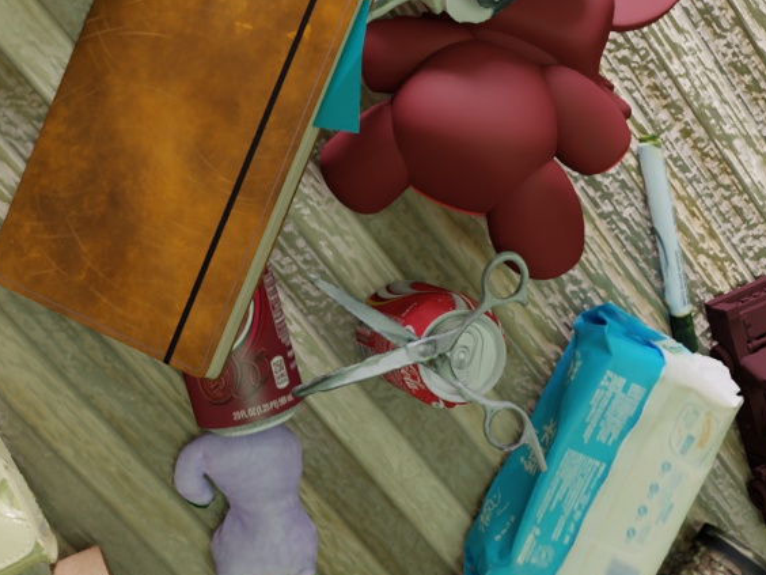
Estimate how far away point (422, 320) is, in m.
0.682
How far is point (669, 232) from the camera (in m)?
0.799
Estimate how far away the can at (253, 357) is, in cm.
69.6
